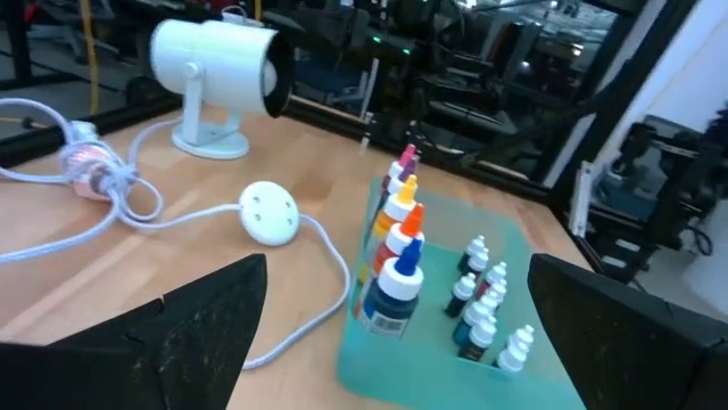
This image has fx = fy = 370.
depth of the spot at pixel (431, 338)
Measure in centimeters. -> Roughly 32.7 cm from the viewpoint.
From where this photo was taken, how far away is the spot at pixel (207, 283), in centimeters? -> The depth is 8.1 cm.
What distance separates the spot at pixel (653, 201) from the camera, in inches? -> The depth is 27.7 in.
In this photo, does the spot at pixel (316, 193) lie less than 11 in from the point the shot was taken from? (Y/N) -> N
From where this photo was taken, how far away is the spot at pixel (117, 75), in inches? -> It's roughly 104.2 in from the lens.
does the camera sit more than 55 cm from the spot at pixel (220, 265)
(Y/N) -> N
